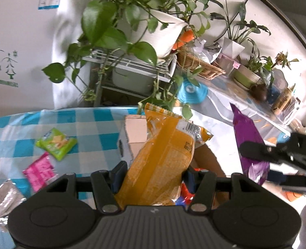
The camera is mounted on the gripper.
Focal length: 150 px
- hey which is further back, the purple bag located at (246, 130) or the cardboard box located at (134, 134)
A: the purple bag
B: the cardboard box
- B
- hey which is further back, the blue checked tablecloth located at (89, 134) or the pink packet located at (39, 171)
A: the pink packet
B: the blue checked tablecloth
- B
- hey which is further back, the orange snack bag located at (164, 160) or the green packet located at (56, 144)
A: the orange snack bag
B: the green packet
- B
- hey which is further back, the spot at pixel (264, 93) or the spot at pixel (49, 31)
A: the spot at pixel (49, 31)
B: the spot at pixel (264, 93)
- B
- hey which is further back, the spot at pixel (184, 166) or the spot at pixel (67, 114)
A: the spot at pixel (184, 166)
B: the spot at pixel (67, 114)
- B
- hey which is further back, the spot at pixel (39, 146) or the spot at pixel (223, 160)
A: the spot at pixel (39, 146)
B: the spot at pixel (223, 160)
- B
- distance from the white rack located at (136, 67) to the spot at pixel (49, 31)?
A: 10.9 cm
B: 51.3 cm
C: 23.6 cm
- C
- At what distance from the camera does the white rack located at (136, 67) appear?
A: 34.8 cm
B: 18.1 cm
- A
